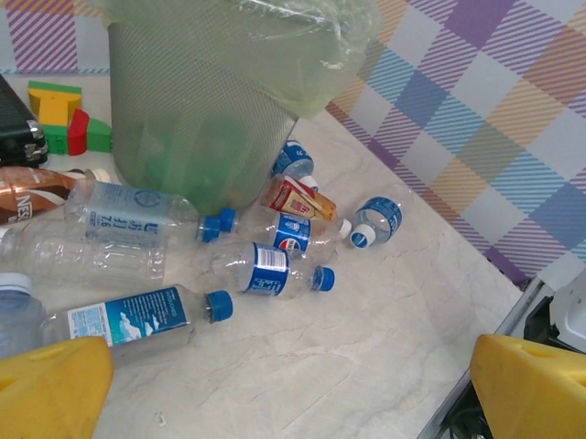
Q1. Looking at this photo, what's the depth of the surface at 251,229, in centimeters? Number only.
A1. 45.1

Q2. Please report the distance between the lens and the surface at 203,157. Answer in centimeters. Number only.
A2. 38.8

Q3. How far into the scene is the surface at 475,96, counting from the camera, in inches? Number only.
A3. 26.4

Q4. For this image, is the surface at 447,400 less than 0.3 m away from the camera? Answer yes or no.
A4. No

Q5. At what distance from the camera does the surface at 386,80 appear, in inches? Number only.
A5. 31.0

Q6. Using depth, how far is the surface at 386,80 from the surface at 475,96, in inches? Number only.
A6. 7.7

